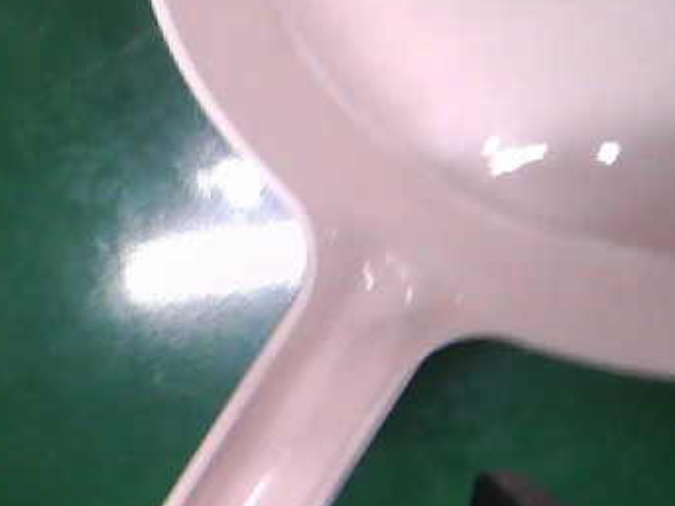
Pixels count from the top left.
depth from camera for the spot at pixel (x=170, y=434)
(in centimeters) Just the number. 29.1
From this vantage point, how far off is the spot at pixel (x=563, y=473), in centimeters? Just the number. 26.5
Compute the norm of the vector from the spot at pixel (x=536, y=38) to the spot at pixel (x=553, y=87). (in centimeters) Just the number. 1.3
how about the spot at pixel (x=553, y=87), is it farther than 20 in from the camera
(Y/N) N.
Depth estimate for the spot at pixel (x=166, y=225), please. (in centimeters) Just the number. 28.1
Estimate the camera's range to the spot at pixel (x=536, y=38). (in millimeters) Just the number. 251
